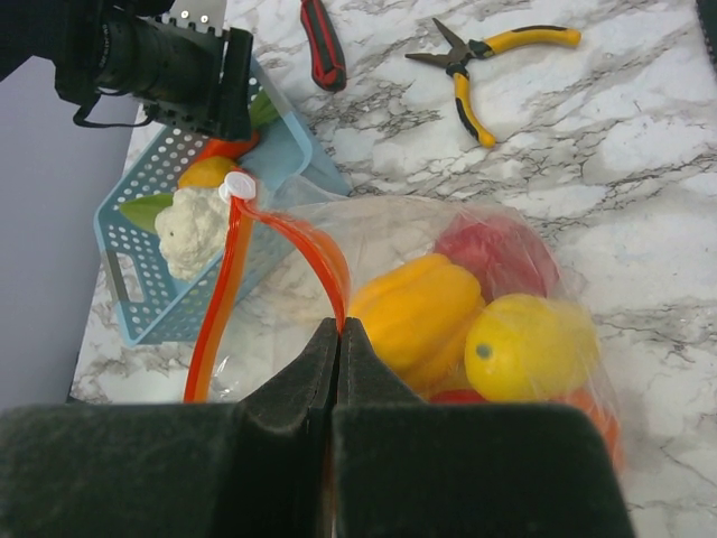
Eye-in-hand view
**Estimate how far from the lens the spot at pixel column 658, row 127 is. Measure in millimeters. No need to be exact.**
319

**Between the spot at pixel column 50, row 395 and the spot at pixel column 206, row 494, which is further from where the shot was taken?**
spot at pixel column 50, row 395

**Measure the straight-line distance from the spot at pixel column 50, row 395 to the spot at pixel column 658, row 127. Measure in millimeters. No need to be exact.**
856

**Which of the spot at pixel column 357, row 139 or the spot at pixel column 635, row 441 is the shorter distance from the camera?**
spot at pixel column 635, row 441

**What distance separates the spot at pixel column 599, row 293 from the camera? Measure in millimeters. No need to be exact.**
318

